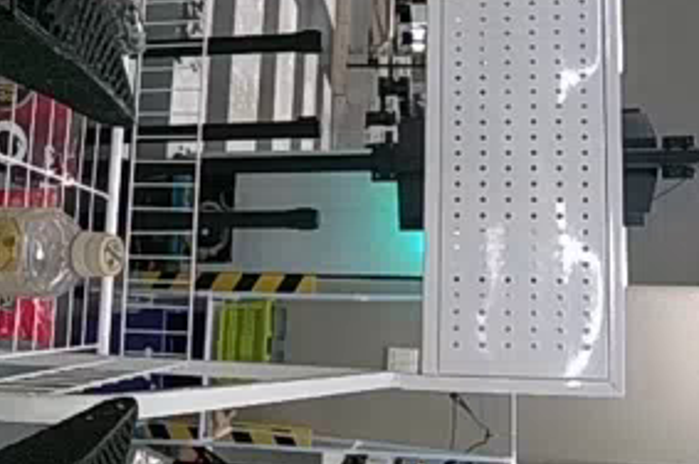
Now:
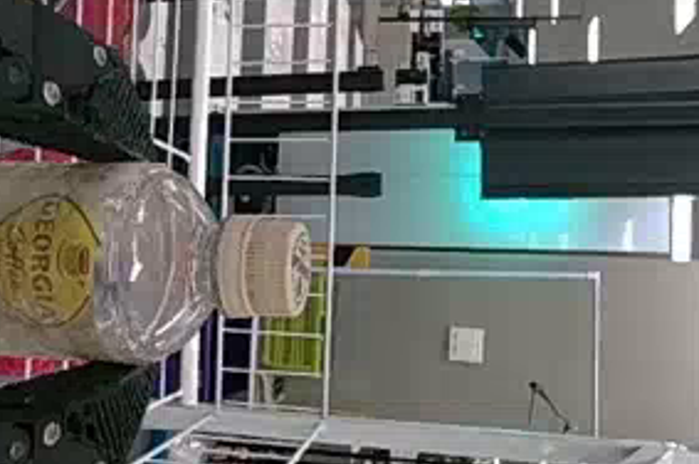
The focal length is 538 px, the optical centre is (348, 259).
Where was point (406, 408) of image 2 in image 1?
[349, 423]
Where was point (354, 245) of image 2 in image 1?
[303, 274]
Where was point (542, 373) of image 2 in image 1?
hidden
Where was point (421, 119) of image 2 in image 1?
[343, 164]
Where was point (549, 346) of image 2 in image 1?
hidden
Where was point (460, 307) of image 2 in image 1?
[391, 328]
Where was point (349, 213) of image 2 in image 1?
[299, 245]
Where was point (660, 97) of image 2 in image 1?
hidden
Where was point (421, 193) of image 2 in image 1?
[363, 227]
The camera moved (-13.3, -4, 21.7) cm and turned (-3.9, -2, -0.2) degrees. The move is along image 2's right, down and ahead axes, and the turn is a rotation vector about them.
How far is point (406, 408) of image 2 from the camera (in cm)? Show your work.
In image 1: (349, 423)
Lens distortion: small
Without the rotation = (349, 423) rotated by (3.9, 2, 0.2) degrees = (367, 384)
Parallax in x = 367 - 406 = -39 px
Pixels from centre = 367 - 348 = 19 px
Depth = (focal length · move right - pixels from centre · move ahead) / parallax = (538 · (-13.3) - 19 · 21.7) / (-39) = (-7155.4 - 412.3) / (-39) = -7567.7 / (-39) = 194.0 cm
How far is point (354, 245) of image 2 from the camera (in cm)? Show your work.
In image 1: (303, 274)
Lens distortion: small
Without the rotation = (303, 274) rotated by (3.9, 2, 0.2) degrees = (322, 237)
Parallax in x = 322 - 354 = -32 px
Pixels from centre = 322 - 348 = -26 px
Depth = (focal length · move right - pixels from centre · move ahead) / parallax = (538 · (-13.3) - (-26) · 21.7) / (-32) = (-7155.4 - (-564.2)) / (-32) = -6591.2 / (-32) = 206.0 cm
